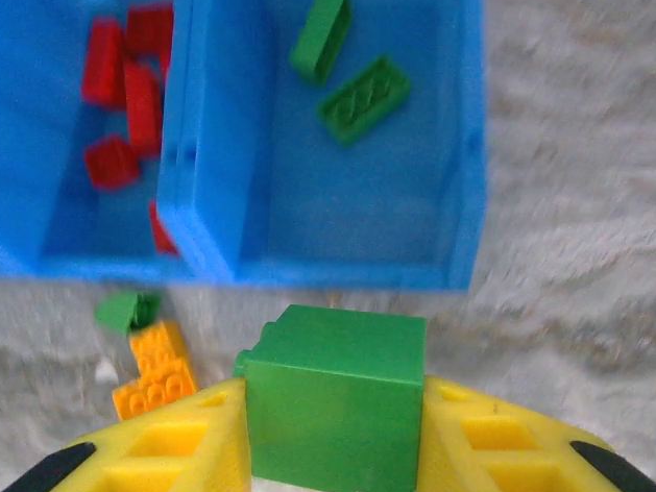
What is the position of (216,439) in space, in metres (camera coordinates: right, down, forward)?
(-0.018, 0.031, 0.065)

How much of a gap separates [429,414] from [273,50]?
1.036 feet

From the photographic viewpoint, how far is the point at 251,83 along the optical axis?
10.91 inches

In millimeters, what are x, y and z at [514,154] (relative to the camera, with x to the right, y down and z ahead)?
(133, -65, 288)

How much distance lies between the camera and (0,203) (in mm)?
256

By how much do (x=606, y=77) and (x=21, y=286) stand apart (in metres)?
0.49

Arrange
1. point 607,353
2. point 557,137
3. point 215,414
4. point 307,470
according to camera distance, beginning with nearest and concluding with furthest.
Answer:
point 215,414 < point 307,470 < point 607,353 < point 557,137

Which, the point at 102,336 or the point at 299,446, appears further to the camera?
the point at 102,336

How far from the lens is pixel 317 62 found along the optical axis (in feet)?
0.95

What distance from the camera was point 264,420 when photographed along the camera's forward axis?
93 mm

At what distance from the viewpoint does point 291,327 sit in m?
0.11

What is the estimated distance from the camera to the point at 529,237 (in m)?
0.28

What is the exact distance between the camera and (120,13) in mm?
332

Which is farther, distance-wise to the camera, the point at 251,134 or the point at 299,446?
the point at 251,134

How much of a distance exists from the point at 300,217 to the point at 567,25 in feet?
0.78

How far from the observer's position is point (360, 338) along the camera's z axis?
103mm

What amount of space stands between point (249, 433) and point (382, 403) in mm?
30

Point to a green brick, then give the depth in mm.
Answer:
[337,396], 88 mm
